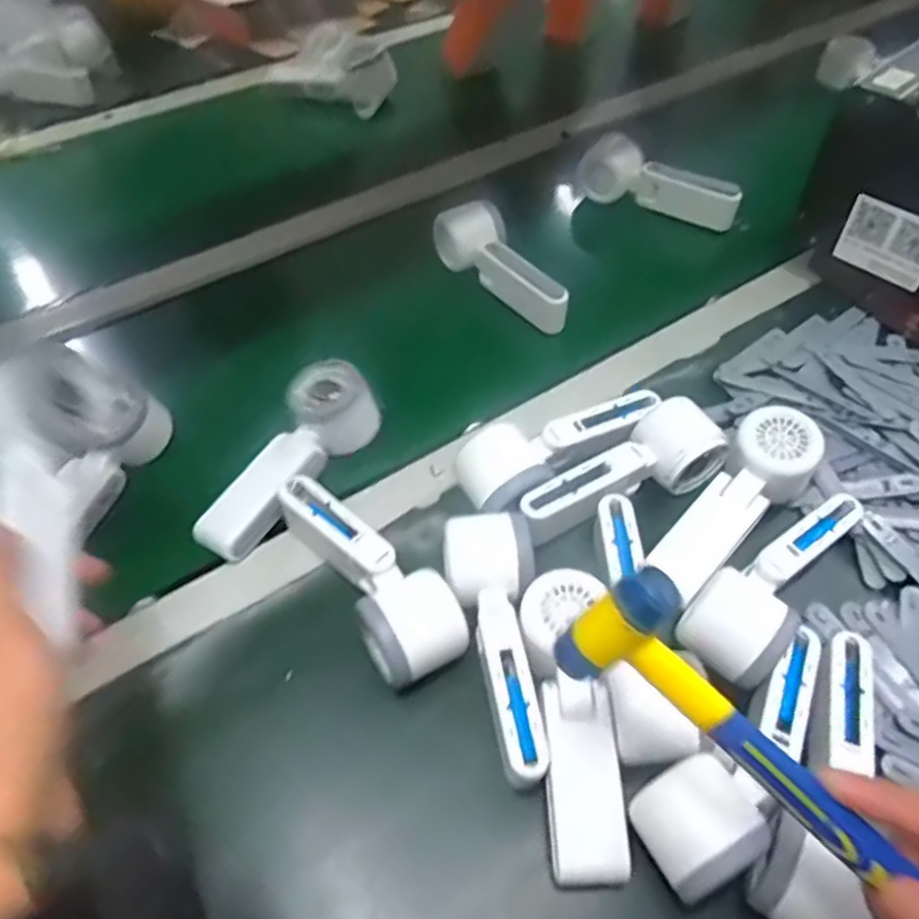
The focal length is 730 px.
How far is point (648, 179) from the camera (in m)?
0.74
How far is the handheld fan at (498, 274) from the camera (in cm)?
67.6
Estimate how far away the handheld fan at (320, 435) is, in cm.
53.9
